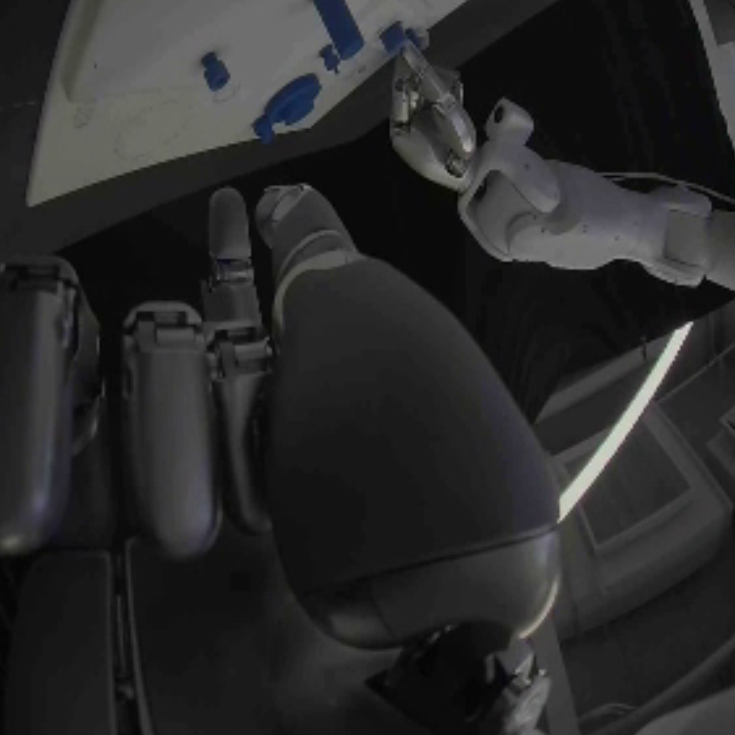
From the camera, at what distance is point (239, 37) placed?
0.14m

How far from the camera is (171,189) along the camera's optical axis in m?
0.34

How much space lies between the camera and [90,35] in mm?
78

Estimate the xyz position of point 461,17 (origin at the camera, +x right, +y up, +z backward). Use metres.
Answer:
(0.139, 0.350, -0.353)

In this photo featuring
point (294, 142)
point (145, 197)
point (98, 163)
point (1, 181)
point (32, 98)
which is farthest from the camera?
point (294, 142)

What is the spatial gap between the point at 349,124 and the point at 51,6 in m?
0.60

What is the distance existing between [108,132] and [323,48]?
0.19 metres

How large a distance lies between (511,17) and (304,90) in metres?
0.46

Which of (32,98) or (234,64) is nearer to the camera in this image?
(32,98)

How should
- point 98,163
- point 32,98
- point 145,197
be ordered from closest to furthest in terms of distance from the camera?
point 32,98
point 98,163
point 145,197

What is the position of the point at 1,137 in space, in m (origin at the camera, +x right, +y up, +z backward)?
(-0.186, 0.087, -0.095)

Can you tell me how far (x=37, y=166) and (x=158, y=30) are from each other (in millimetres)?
113

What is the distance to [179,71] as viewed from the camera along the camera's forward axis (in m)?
0.14

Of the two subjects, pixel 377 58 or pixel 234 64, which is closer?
pixel 234 64

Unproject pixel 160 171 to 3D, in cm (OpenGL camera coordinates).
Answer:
(-20.1, 15.1, -27.9)

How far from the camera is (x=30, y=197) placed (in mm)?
148

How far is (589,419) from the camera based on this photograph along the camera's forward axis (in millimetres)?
2517

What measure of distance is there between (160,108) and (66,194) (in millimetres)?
104

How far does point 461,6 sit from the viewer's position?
32.2cm

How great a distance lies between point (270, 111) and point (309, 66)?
5.1 centimetres

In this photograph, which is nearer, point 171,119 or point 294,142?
point 171,119

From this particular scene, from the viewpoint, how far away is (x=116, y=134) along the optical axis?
166 millimetres

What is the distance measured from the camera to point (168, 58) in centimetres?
12.2
